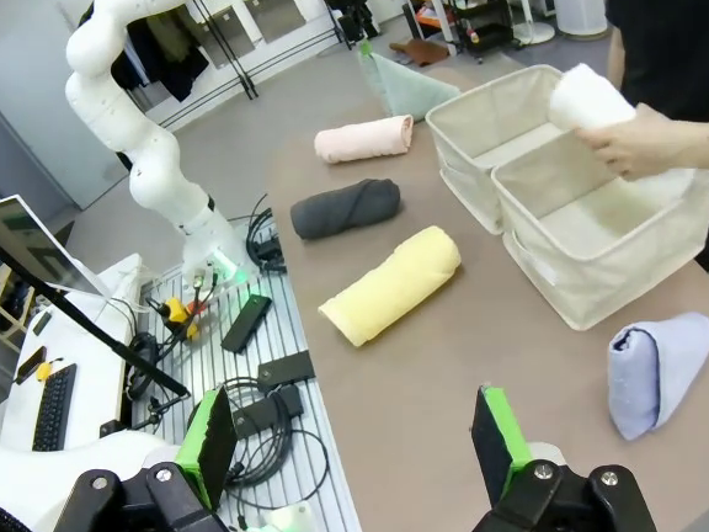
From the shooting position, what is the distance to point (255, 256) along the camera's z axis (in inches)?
44.51

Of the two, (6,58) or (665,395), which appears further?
(6,58)

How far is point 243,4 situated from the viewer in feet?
12.152

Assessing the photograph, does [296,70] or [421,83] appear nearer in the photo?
[421,83]

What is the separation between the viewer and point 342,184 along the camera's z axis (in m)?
0.971

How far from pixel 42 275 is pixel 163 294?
37.3 cm

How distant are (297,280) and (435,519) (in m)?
0.495

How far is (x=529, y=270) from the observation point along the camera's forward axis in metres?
0.615

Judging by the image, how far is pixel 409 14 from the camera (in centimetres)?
338.7

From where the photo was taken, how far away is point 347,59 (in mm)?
3743

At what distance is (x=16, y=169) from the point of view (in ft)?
11.188

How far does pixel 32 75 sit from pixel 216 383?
405.5cm

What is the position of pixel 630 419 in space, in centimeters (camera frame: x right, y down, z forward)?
(30.4, 16.5, 40.5)

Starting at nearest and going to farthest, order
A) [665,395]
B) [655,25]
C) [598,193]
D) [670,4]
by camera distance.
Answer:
1. [665,395]
2. [670,4]
3. [655,25]
4. [598,193]

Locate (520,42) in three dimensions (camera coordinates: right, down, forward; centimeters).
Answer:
(121.5, -163.7, 284.5)

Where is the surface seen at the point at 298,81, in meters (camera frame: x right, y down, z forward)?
(-0.498, -1.662, 3.791)

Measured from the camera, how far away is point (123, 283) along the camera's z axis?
1.197m

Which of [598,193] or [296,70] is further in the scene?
[296,70]

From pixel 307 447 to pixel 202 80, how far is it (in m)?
4.179

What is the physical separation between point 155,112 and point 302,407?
4152 millimetres

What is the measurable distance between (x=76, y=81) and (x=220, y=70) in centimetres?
377.8

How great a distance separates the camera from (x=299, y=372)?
33.36 inches

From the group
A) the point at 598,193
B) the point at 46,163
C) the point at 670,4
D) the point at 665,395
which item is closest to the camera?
the point at 665,395
